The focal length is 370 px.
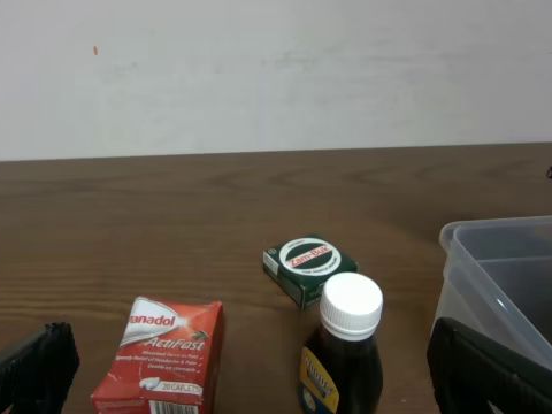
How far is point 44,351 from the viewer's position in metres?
0.078

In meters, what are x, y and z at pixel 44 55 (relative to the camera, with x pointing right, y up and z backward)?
(-0.351, 0.230, -0.534)

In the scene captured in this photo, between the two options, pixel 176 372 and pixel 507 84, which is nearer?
pixel 176 372

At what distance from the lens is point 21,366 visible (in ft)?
0.228

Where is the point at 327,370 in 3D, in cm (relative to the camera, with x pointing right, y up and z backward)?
(2.7, -8.9, -20.6)

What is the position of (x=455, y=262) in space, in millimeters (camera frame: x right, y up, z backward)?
(110, -34, -238)

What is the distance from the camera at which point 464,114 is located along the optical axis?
61.3 cm

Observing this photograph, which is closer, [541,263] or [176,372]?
[176,372]

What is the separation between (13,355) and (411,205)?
469 millimetres

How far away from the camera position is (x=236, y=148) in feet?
2.041

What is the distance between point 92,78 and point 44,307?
37.9cm

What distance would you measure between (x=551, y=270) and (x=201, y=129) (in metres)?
0.481

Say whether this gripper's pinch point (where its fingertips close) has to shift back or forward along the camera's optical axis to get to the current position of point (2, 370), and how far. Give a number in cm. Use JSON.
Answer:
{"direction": "back", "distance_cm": 3.0}

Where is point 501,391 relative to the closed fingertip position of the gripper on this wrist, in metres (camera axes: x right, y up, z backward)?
(0.051, 0.000, 0.022)

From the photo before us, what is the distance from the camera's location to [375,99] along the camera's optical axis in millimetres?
593

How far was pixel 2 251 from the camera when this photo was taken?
39.4 centimetres

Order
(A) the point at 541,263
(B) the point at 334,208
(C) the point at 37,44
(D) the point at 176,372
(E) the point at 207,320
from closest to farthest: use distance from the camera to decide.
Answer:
(D) the point at 176,372, (E) the point at 207,320, (A) the point at 541,263, (B) the point at 334,208, (C) the point at 37,44

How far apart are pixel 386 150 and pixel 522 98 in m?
0.212

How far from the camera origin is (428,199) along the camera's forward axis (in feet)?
1.626

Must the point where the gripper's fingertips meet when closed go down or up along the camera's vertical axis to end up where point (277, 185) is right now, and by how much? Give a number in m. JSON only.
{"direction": "up", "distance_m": 0.064}

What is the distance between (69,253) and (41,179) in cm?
22.2

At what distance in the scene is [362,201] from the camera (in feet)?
1.605

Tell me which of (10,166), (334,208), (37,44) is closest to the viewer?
(334,208)

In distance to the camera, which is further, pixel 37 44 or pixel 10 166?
pixel 10 166

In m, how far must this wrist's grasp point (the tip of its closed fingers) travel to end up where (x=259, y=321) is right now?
0.232

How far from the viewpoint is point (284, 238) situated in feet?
1.374

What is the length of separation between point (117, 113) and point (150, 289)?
0.356m
